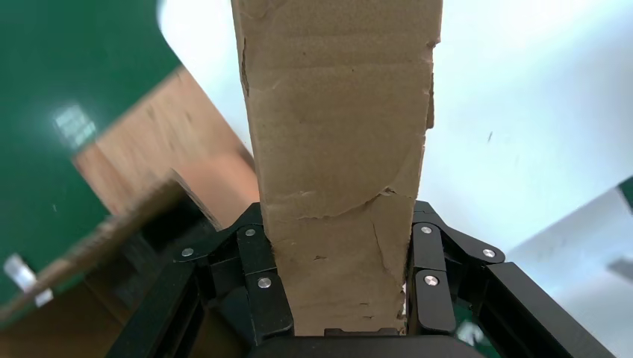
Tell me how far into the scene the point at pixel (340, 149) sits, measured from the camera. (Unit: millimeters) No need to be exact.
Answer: Somewhere near 102 mm.
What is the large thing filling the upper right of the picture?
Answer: It is a smooth white surface, like a sheet or board.
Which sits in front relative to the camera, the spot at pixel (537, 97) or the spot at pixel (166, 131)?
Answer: Closer: the spot at pixel (537, 97)
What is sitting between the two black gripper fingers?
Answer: a piece of brown cardboard
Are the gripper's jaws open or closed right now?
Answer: open, around the cardboard
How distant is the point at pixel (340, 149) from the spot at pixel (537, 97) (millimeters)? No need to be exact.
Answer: ~489 mm
